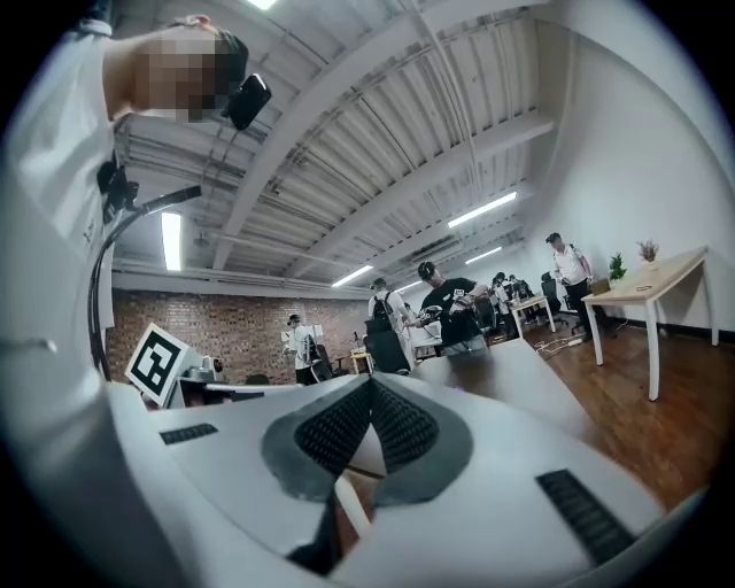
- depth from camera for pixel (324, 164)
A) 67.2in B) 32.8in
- A)
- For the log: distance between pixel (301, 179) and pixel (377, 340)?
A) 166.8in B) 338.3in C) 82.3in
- C)
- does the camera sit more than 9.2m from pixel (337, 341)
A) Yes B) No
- B)
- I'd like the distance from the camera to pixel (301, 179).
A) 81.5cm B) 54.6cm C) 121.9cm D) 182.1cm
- D)
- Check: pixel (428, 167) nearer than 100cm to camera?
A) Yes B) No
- B)
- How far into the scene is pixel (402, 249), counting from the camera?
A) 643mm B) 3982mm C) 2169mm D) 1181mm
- B)
